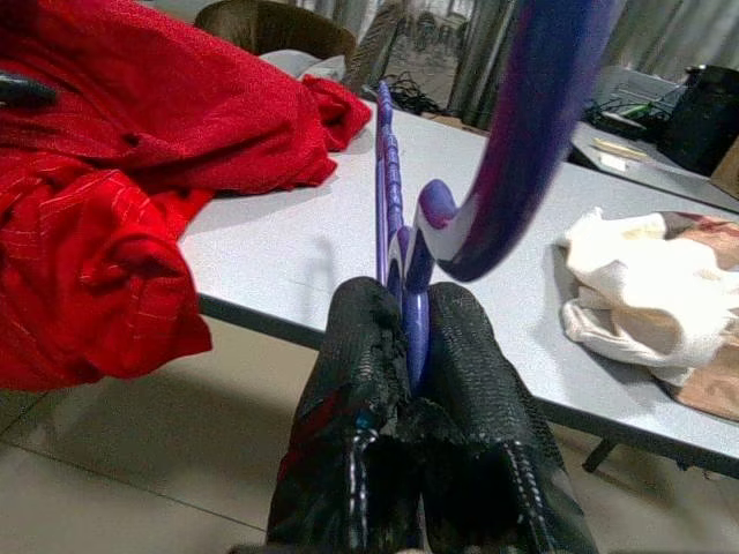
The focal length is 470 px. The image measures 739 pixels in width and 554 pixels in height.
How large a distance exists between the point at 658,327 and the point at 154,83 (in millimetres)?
386

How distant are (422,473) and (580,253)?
1.355 feet

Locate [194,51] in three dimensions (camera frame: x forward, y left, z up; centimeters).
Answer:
(36.7, 13.3, 17.1)

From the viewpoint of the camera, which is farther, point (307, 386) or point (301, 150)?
point (301, 150)

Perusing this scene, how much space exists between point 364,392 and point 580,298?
365mm

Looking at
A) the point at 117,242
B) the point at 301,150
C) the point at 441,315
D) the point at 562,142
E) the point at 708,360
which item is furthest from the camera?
the point at 301,150

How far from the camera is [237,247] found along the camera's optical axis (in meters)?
0.34

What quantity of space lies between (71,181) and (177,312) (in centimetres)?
11.1

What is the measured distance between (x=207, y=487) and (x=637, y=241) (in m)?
0.84

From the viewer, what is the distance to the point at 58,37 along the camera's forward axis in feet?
1.07

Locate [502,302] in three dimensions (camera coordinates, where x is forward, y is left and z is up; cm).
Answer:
(36.8, -10.6, -2.3)

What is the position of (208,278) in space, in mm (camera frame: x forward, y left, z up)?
(295, 98, -4)

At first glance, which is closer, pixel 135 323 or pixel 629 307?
pixel 135 323

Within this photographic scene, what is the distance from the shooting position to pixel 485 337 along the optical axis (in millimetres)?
73

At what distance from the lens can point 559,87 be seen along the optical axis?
50 mm

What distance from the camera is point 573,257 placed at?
42.4cm

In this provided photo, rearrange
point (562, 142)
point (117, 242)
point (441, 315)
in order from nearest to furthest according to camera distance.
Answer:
point (562, 142), point (441, 315), point (117, 242)

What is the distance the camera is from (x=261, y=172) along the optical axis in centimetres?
39.8

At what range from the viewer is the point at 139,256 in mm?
248

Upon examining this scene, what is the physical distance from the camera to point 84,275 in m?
0.25

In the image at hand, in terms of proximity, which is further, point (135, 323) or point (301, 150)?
point (301, 150)

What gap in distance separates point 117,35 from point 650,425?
0.44 metres

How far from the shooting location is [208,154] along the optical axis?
1.197ft
